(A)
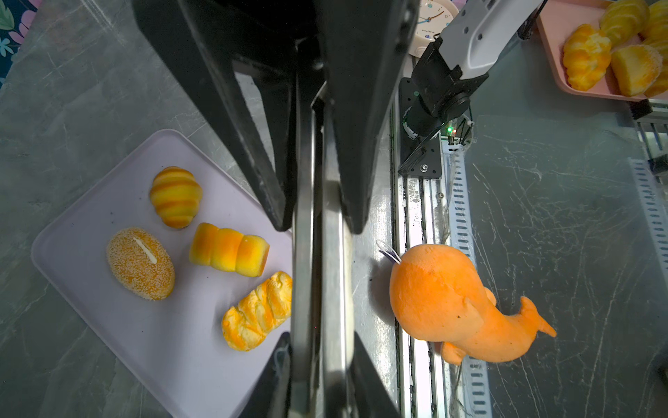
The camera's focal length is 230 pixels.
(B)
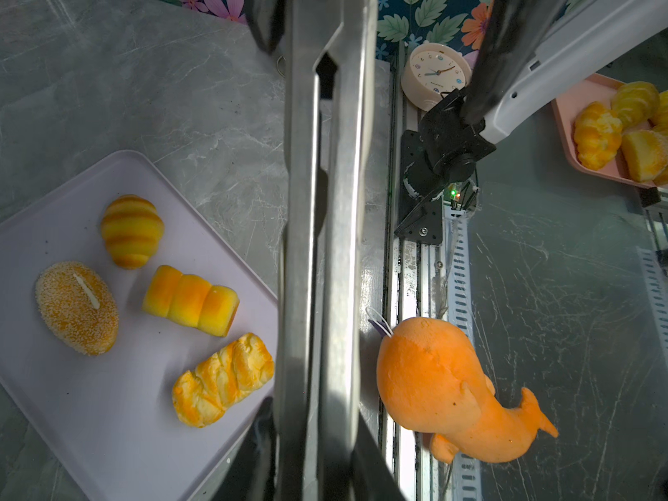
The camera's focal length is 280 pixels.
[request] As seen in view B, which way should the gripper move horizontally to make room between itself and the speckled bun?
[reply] right
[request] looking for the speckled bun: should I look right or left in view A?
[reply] left
